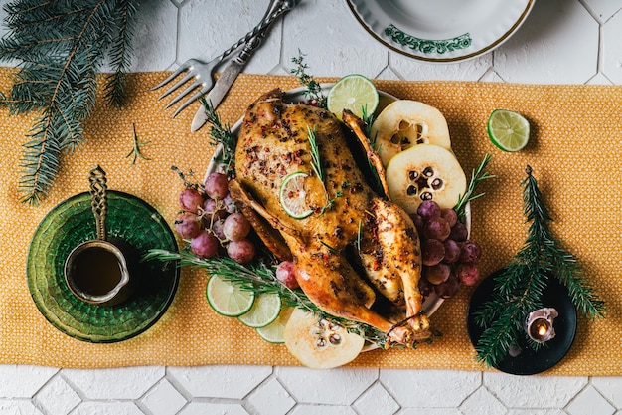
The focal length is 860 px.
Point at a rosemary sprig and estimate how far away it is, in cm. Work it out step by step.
Pixel: (263, 285)
Edges: (152, 249), (385, 336)
Size in pixels = √((385 − 152)² + (336 − 249)²) = 249 px
Physical size ≈ 26.5 cm
Distance = focal length × physical size / size in pixels = 860 × 26.5 / 249 = 91.5 cm
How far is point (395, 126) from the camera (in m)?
0.948
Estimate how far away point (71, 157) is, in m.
0.996
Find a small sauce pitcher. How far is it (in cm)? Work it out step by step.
Pixel: (98, 257)
Edges: (97, 165), (99, 305)
Size in pixels = √((99 − 97)² + (305 − 165)²) = 140 px
Physical size ≈ 14.7 cm
Distance = focal length × physical size / size in pixels = 860 × 14.7 / 140 = 90.3 cm
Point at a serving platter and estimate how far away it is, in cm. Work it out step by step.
Pixel: (302, 97)
Edges: (240, 118), (443, 300)
Size in pixels = √((443 − 240)² + (300 − 118)²) = 273 px
Physical size ≈ 29.9 cm
Distance = focal length × physical size / size in pixels = 860 × 29.9 / 273 = 94.2 cm
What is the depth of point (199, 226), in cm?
93.7
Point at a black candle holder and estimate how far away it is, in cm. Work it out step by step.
Pixel: (522, 348)
Edges: (467, 311), (573, 340)
Size in pixels = √((573 − 467)² + (340 − 311)²) = 110 px
Physical size ≈ 12.4 cm
Distance = focal length × physical size / size in pixels = 860 × 12.4 / 110 = 96.9 cm
